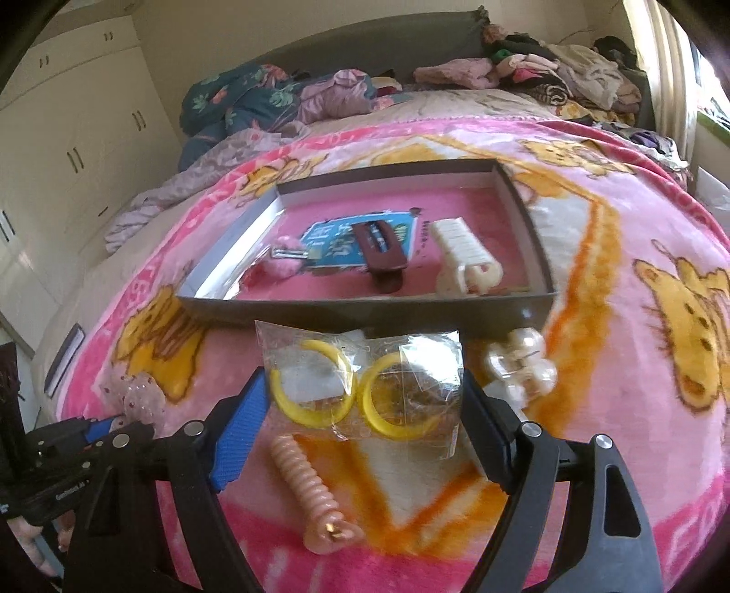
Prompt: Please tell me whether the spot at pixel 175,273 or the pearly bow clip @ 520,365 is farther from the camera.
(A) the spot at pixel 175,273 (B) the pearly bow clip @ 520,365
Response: A

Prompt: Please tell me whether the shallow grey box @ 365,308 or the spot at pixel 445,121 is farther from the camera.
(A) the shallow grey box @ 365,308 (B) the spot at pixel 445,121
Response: B

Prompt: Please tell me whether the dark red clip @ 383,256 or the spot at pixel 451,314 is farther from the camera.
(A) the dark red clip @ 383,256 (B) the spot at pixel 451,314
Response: A

